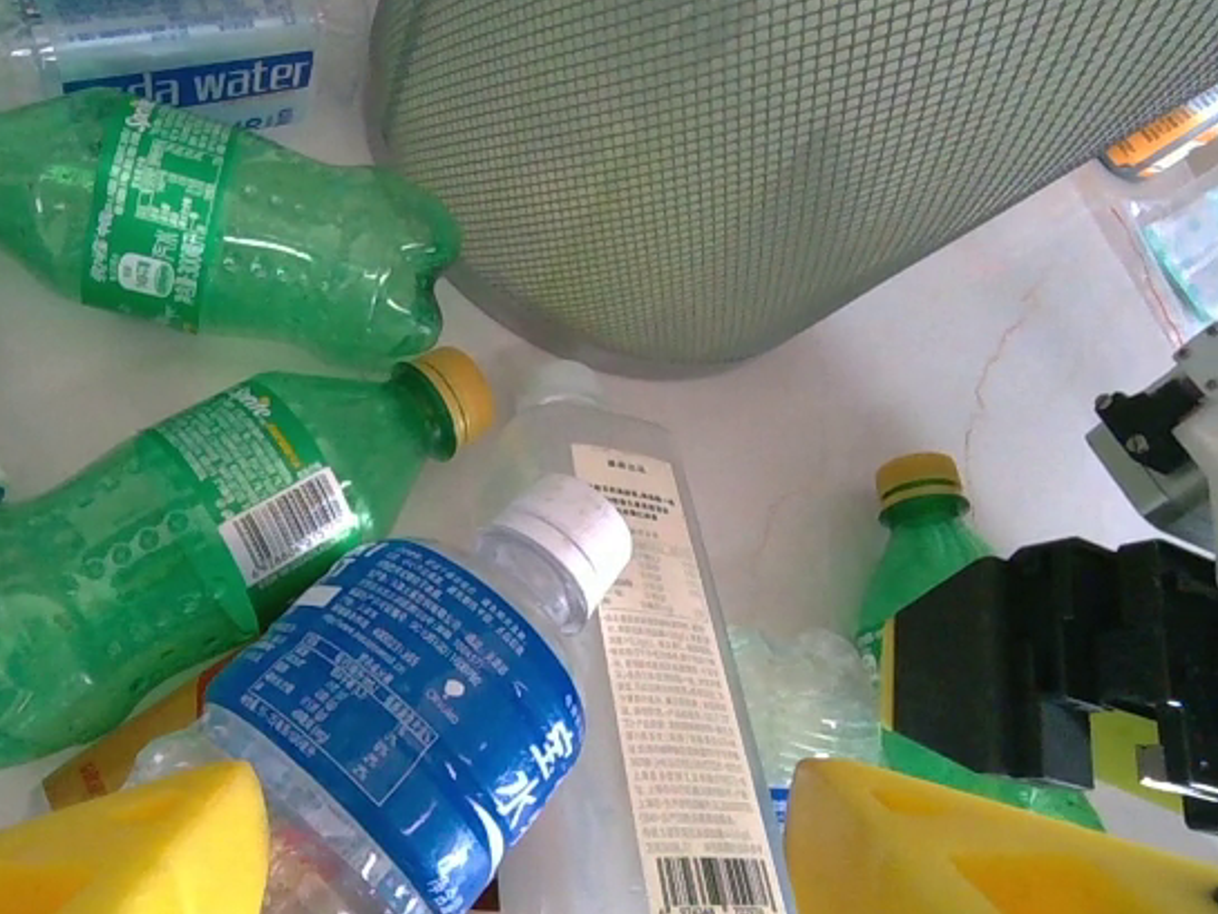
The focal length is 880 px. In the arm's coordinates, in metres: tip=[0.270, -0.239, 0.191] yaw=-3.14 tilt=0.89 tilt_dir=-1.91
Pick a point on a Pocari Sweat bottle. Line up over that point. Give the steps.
Pocari Sweat bottle: pixel (407, 713)
Spot straight below the gripper: (394, 814)
Error right in the image ≈ 0.002 m
Error up in the image ≈ 0.016 m
Image right, in the arm's axes = (cos(yaw), sin(yaw)) = (cos(-3.14), sin(-3.14)) = (-1.000, -0.002)
Image up, in the arm's axes = (-sin(yaw), cos(yaw)) = (0.002, -1.000)
Move = error right × image right + error up × image up = 0.002 × (-1.000, -0.002) + 0.016 × (0.002, -1.000) = (-0.002, -0.016) m
Goal = tip + move = (0.270, -0.239) + (-0.002, -0.016) = (0.268, -0.255) m
Distance to move = √((-0.002)² + (-0.016)²) = 0.016 m
Lined up to begin with (within 0.02 m)? 0.016 < 0.02, so yes
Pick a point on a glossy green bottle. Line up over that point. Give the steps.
Glossy green bottle: pixel (54, 604)
Spot straight below the gripper: (394, 814)
Error right in the image ≈ -0.062 m
Error up in the image ≈ 0.044 m
Image right, in the arm's axes = (cos(yaw), sin(yaw)) = (cos(-3.14), sin(-3.14)) = (-1.000, -0.002)
Image up, in the arm's axes = (-sin(yaw), cos(yaw)) = (0.002, -1.000)
Move = error right × image right + error up × image up = -0.062 × (-1.000, -0.002) + 0.044 × (0.002, -1.000) = (0.062, -0.044) m
Goal = tip + move = (0.270, -0.239) + (0.062, -0.044) = (0.332, -0.283) m
Distance to move = √(0.062² + (-0.044)²) = 0.076 m
Lined up to begin with (within 0.02 m)? 0.076 ≥ 0.02, so no
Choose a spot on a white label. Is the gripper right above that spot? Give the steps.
White label: pixel (705, 859)
Spot straight below the gripper: (394, 814)
Error right in the image ≈ 0.073 m
Error up in the image ≈ -0.008 m
Image right, in the arm's axes = (cos(yaw), sin(yaw)) = (cos(-3.14), sin(-3.14)) = (-1.000, -0.002)
Image up, in the arm's axes = (-sin(yaw), cos(yaw)) = (0.002, -1.000)
Move = error right × image right + error up × image up = 0.073 × (-1.000, -0.002) + (-0.008) × (0.002, -1.000) = (-0.073, 0.008) m
Goal = tip + move = (0.270, -0.239) + (-0.073, 0.008) = (0.197, -0.231) m
Distance to move = √((-0.073)² + 0.008²) = 0.073 m
Lined up (within 0.02 m)? 0.073 ≥ 0.02, so no
